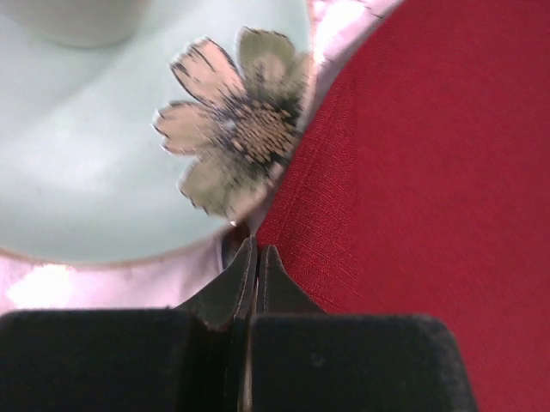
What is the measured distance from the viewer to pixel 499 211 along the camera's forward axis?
0.805 feet

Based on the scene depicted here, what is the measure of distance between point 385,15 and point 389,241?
0.463 ft

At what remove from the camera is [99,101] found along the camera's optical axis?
6.06 inches

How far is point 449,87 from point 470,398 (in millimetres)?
244

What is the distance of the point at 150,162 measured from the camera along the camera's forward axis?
6.44 inches

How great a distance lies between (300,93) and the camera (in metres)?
0.175

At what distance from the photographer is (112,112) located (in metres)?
0.156

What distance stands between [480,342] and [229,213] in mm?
213

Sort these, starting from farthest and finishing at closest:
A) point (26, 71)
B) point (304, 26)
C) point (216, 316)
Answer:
point (304, 26) > point (26, 71) > point (216, 316)

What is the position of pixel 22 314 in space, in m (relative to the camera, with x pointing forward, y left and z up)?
(0.034, 0.026, -0.011)

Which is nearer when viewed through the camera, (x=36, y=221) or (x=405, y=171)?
(x=36, y=221)

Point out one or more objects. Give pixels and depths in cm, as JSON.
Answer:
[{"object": "pale green saucer", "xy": [86, 172], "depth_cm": 15.4}]

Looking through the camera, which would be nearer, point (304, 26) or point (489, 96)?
point (304, 26)

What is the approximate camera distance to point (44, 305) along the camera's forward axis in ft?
0.533

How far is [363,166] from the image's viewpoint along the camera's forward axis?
0.685 feet

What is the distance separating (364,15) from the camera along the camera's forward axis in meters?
0.202

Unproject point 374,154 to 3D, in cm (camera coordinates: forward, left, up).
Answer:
(21.2, -6.1, 3.5)

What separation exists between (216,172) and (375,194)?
0.331 ft
